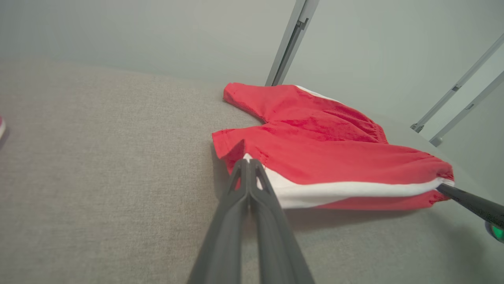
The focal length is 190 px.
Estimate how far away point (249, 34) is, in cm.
58.9
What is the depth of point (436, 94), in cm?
99.2
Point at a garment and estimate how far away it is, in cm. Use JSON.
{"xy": [323, 154], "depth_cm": 24.7}
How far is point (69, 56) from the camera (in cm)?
49.2
